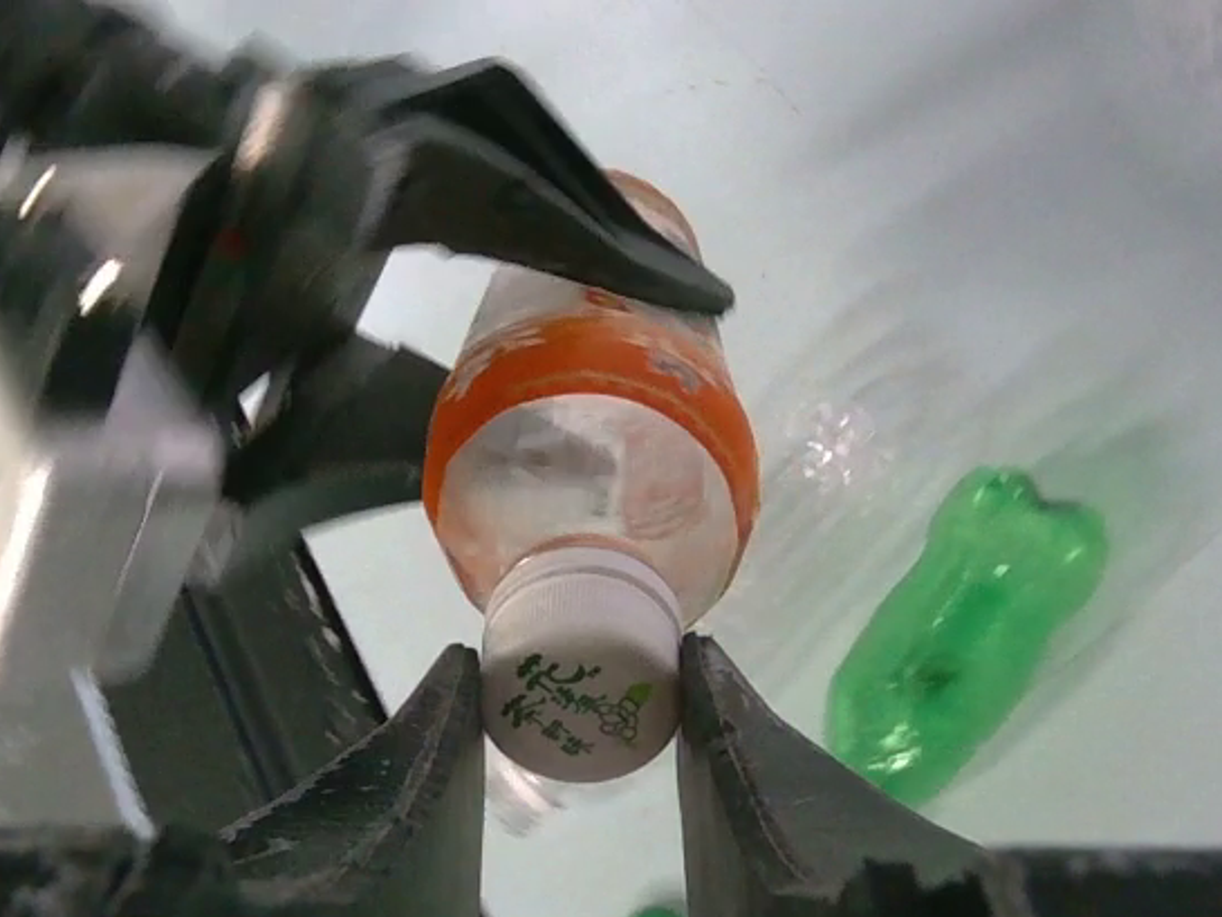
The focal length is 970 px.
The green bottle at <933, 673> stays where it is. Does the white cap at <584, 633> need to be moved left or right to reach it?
right
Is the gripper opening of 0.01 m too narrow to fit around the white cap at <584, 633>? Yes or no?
yes
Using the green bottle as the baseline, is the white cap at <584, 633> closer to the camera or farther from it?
closer
